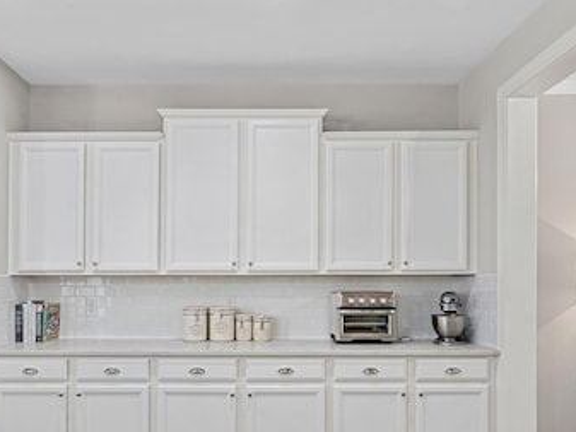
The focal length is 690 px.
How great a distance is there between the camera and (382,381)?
13.6 feet

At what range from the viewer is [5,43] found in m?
4.01

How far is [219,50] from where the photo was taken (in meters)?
4.19

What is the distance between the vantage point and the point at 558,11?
342cm

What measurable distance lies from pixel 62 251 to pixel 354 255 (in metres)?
1.90

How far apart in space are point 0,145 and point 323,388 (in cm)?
252

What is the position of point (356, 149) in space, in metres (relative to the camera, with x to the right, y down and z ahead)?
(0.44, -0.43, 4.55)

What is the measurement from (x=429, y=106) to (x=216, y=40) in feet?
5.68

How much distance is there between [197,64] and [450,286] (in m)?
2.28

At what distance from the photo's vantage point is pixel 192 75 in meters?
4.68

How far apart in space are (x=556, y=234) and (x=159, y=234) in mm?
2850

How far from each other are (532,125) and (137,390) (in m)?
2.80

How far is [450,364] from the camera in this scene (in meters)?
4.18

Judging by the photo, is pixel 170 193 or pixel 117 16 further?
pixel 170 193

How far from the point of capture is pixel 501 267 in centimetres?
410

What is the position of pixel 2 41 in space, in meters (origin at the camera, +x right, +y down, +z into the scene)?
(-1.65, -1.00, 3.98)

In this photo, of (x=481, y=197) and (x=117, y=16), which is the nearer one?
(x=117, y=16)

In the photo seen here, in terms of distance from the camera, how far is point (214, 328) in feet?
14.9

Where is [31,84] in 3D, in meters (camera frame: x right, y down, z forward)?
(-1.80, -0.92, 4.84)

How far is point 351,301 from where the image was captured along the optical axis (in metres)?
4.50
